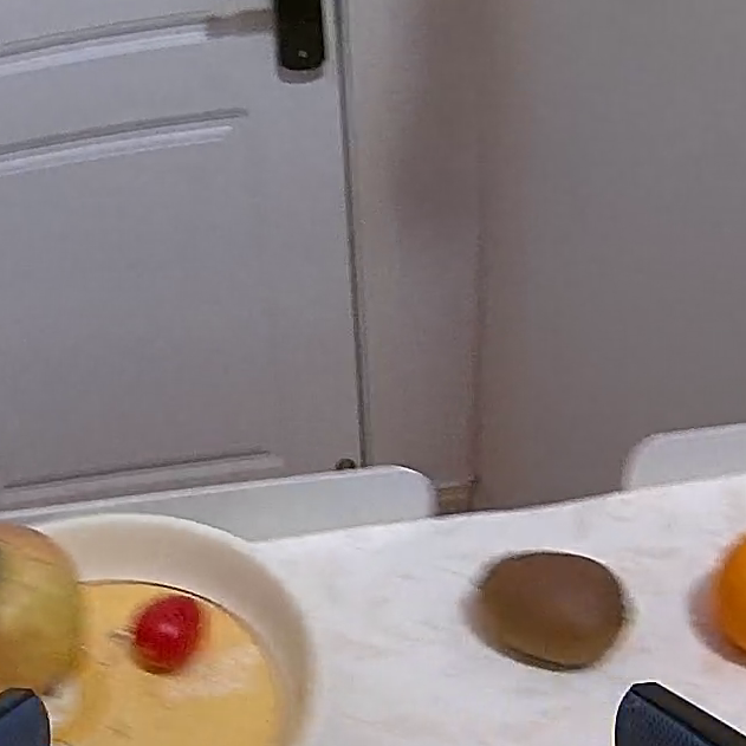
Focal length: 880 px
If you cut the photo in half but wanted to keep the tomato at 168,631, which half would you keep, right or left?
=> Left.
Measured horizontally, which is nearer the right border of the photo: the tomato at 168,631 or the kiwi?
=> The kiwi.
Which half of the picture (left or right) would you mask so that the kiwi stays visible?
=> Left.
